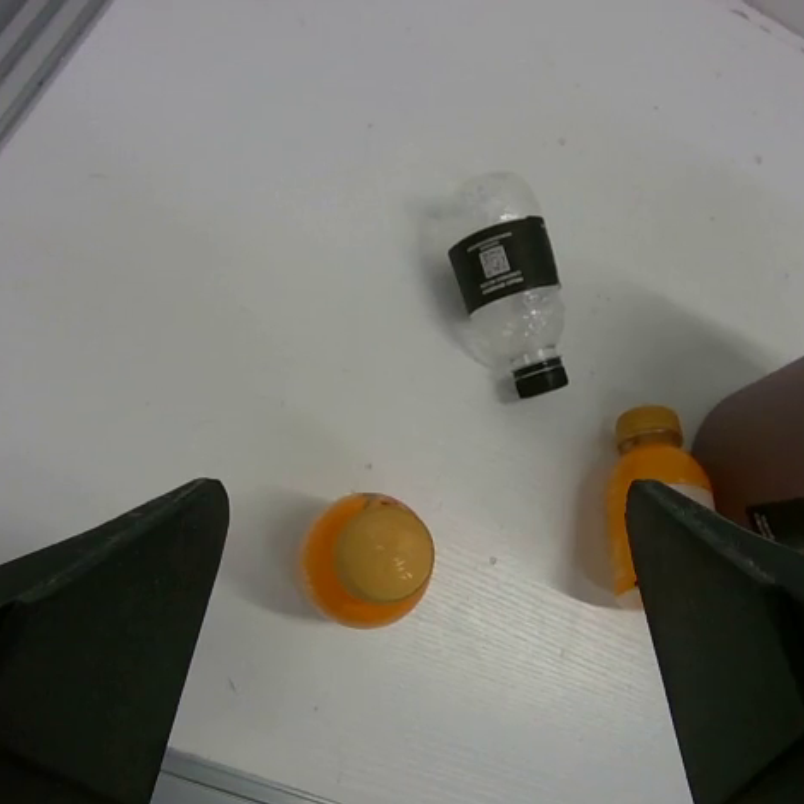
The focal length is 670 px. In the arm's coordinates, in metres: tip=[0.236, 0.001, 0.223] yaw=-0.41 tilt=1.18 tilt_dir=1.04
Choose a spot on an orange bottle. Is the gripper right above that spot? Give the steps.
Orange bottle: pixel (368, 551)
Going straight down, the gripper lands at: (344, 550)
Gap right in the image ≈ 0.009 m
Gap up in the image ≈ 0.000 m
Image right, in the arm's axes = (cos(yaw), sin(yaw)) = (cos(-0.41), sin(-0.41)) = (0.917, -0.399)
Image up, in the arm's axes = (-sin(yaw), cos(yaw)) = (0.399, 0.917)
Move = gap right × image right + gap up × image up = 0.009 × (0.917, -0.399) + 0.000 × (0.399, 0.917) = (0.008, -0.004) m
Target = tip + move = (0.236, 0.001) + (0.008, -0.004) = (0.244, -0.003) m
Distance to move = √(0.008² + (-0.004)²) = 0.009 m
Lined up (within 0.02 m)? 0.009 < 0.02, so yes
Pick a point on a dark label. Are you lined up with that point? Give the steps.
Dark label: pixel (502, 260)
Going straight down, the gripper lands at: (344, 550)
Gap right in the image ≈ 0.084 m
Gap up in the image ≈ 0.164 m
Image right, in the arm's axes = (cos(yaw), sin(yaw)) = (cos(-0.41), sin(-0.41)) = (0.917, -0.399)
Image up, in the arm's axes = (-sin(yaw), cos(yaw)) = (0.399, 0.917)
Move = gap right × image right + gap up × image up = 0.084 × (0.917, -0.399) + 0.164 × (0.399, 0.917) = (0.142, 0.117) m
Target = tip + move = (0.236, 0.001) + (0.142, 0.117) = (0.378, 0.118) m
Distance to move = √(0.142² + 0.117²) = 0.184 m
Lined up (within 0.02 m)? 0.184 ≥ 0.02, so no
